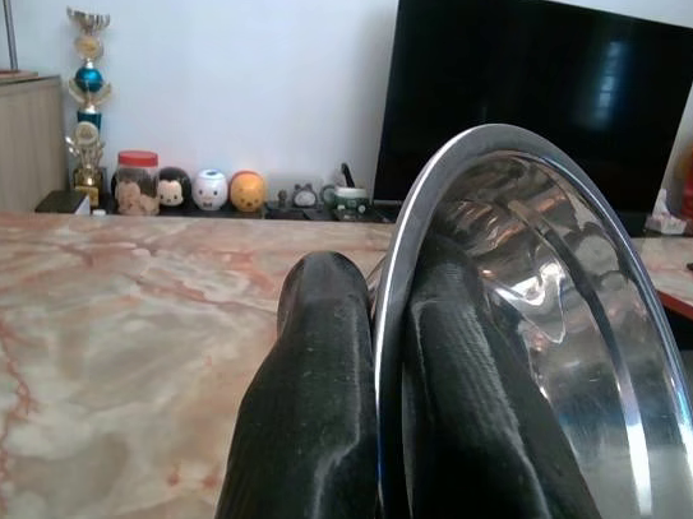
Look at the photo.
Question: In this photo, does point x=606, y=518 lie less than 400 mm from the point the shot was taken from?
A) No B) Yes
Answer: B) Yes

Question: In this photo, does point x=609, y=500 lie less than 300 mm from the point the shot was taken from?
A) No B) Yes
Answer: B) Yes

Question: In this photo, does point x=135, y=165 lie less than 2900 mm from the point the shot was taken from?
A) Yes B) No
Answer: A) Yes

Question: In this photo, does point x=151, y=339 lie less than 900 mm from the point the shot was taken from?
A) Yes B) No
Answer: A) Yes

Question: In this photo, does point x=322, y=197 lie less than 770 mm from the point the shot was taken from?
A) No B) Yes
Answer: A) No

